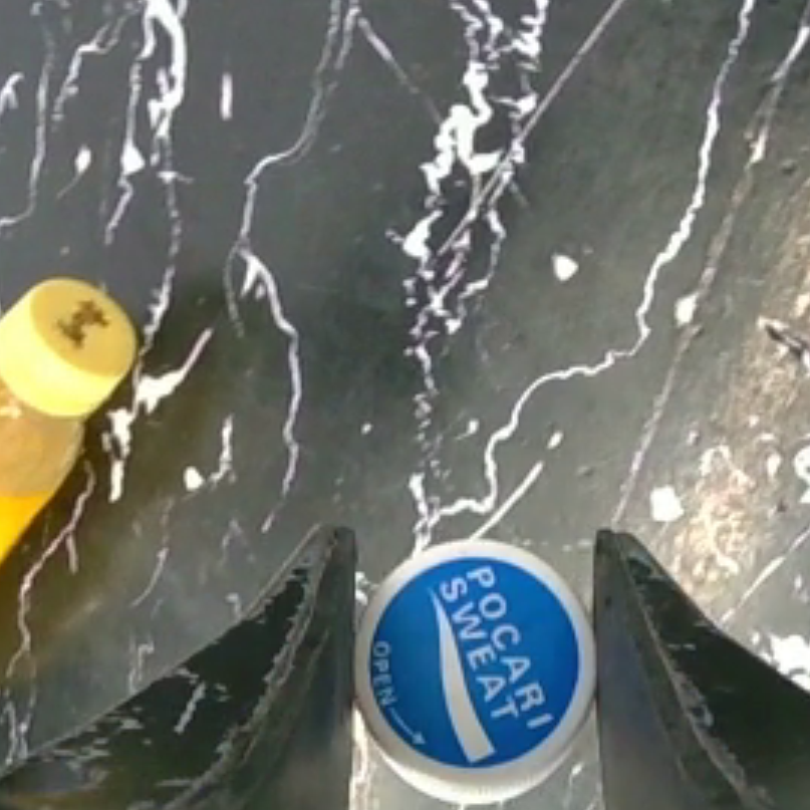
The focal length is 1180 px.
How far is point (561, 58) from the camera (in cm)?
22.1
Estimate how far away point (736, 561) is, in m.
0.212
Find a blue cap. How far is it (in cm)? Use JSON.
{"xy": [477, 672], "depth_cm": 11.9}
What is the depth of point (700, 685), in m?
0.094
